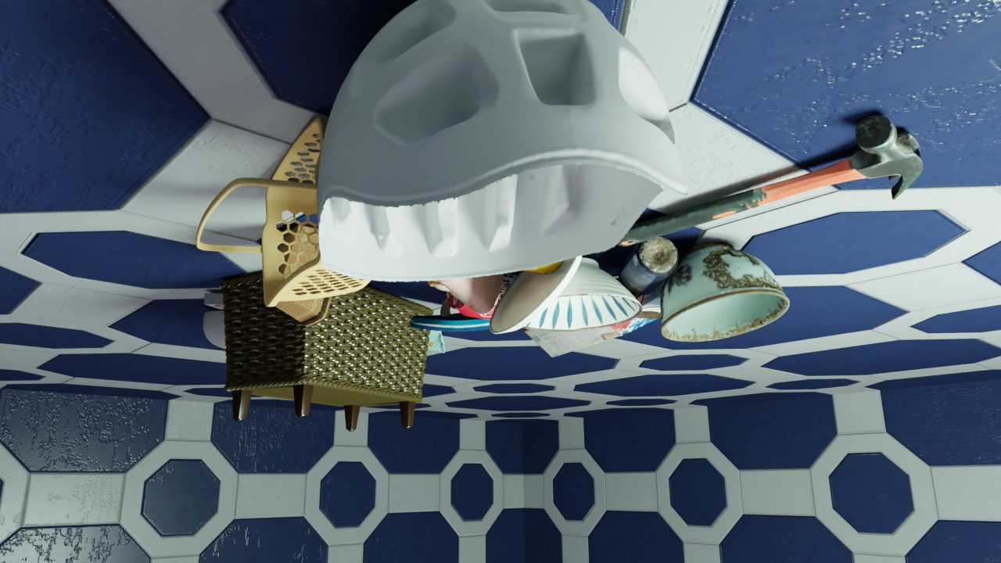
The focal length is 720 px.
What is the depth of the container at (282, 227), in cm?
64.0
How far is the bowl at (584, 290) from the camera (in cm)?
95.7
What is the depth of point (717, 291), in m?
0.875
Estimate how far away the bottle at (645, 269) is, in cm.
94.1
